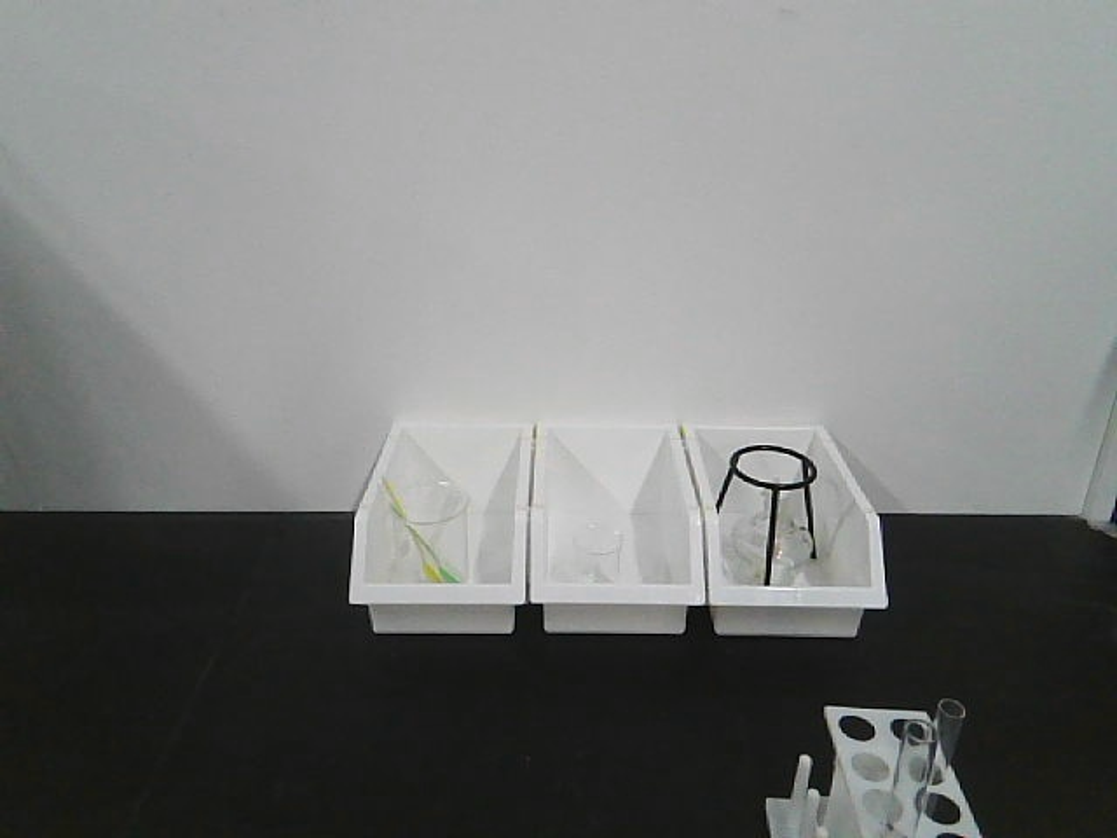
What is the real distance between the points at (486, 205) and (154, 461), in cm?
47.9
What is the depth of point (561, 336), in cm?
90.0
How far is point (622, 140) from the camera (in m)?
0.816
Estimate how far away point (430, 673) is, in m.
0.745
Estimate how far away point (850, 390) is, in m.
0.925
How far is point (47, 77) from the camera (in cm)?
79.0
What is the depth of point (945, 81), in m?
0.795
